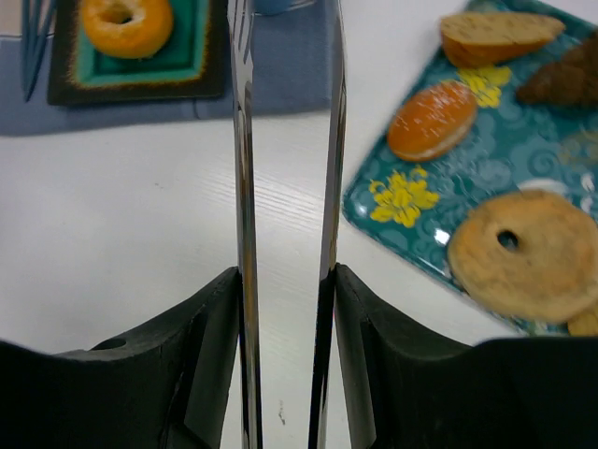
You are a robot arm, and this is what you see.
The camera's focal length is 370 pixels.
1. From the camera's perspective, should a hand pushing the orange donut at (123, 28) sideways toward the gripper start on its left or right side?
Left
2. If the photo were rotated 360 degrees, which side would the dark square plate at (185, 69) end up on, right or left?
Left
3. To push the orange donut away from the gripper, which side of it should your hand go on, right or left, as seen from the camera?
Right
